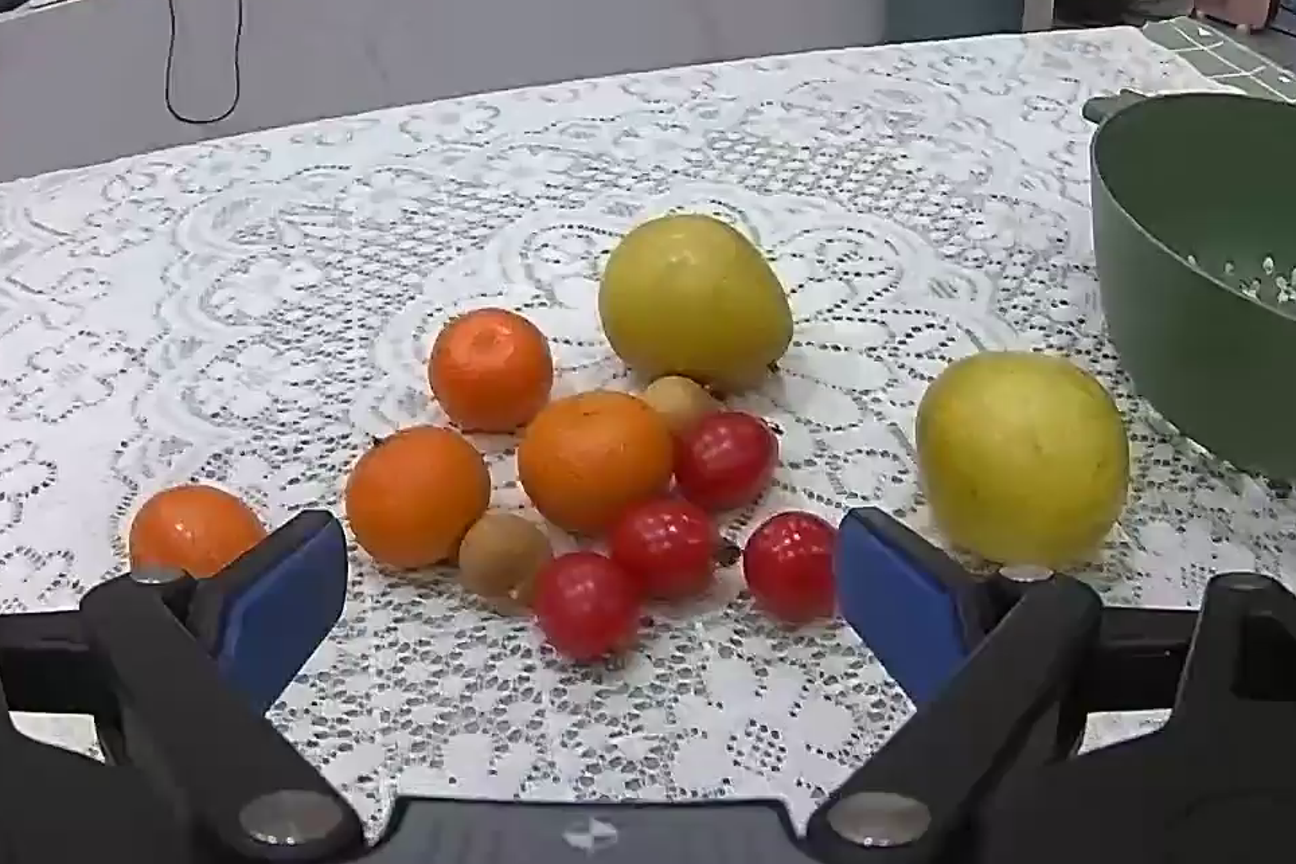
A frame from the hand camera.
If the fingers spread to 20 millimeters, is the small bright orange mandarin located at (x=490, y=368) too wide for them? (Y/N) Y
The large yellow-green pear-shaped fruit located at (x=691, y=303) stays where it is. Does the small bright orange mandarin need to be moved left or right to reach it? right
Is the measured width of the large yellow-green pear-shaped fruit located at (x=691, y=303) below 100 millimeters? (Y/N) Y
